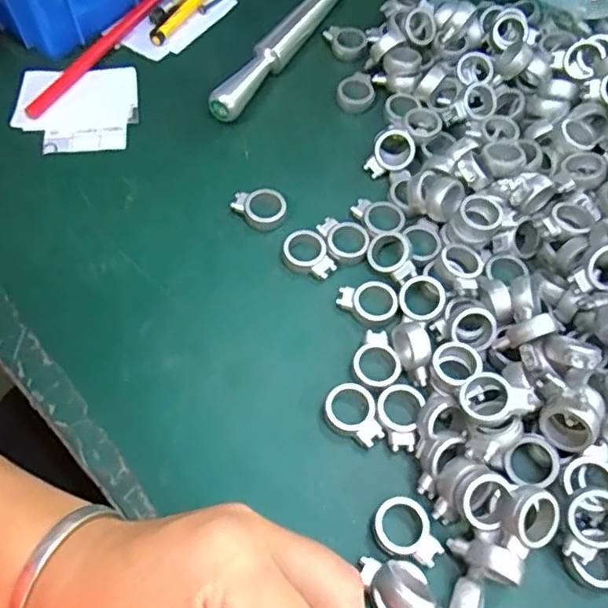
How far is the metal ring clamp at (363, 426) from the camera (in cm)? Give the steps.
Edge pixels: (360, 385), (360, 445)
Actual span ≈ 3.1 cm
Apparent span = 445 - 385 = 60 px
Focal length ≈ 600 px
Depth = focal length × actual span / apparent span = 600 × 3.1 / 60 = 31.0 cm
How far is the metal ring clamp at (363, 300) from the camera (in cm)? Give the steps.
Edge pixels: (335, 302), (398, 302)
Actual span ≈ 3.6 cm
Apparent span = 398 - 335 = 63 px
Depth = focal length × actual span / apparent span = 600 × 3.6 / 63 = 34.3 cm
